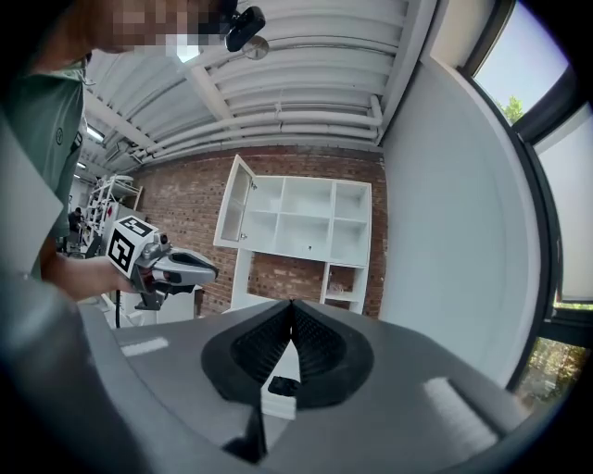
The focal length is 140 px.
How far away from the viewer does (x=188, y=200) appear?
5.393ft

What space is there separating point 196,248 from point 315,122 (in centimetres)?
197.2

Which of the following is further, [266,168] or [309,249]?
[266,168]

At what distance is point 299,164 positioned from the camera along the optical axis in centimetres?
148.5

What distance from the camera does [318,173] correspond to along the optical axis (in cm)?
143.8

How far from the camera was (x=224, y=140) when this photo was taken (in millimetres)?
1509

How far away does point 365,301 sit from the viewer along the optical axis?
1.182 meters

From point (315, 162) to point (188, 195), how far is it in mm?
1730

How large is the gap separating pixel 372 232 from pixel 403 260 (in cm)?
41.8

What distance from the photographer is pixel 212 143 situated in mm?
1527

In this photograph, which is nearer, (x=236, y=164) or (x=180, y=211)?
(x=236, y=164)

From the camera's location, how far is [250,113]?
4.765ft

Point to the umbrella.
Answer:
(283, 386)

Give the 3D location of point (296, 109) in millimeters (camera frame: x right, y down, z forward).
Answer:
(32, -1482, 1363)

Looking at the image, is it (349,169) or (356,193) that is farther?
(349,169)

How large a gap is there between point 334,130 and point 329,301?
1649 millimetres

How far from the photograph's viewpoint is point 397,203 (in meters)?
1.101

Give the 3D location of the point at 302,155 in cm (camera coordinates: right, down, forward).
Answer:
(10.5, -89.3, 149.8)
